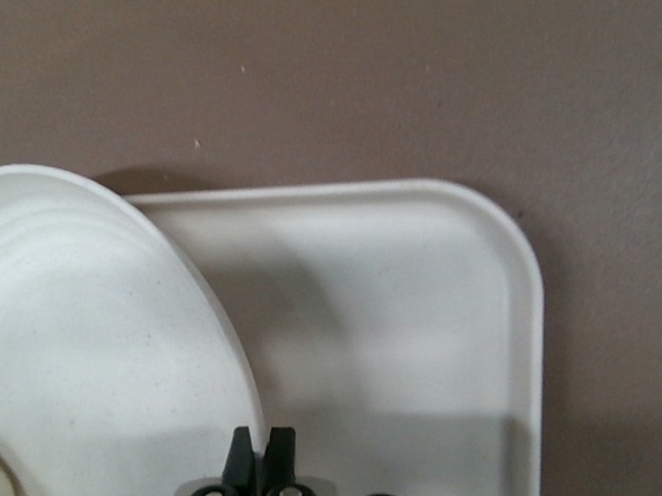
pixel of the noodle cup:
No noodle cup visible
farthest of the point at <611, 445> and the point at <154, 326>:
The point at <154, 326>
the plate near <58, 336> ↔ the point at <312, 330> distance:
107 millimeters
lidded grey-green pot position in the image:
No lidded grey-green pot in this image
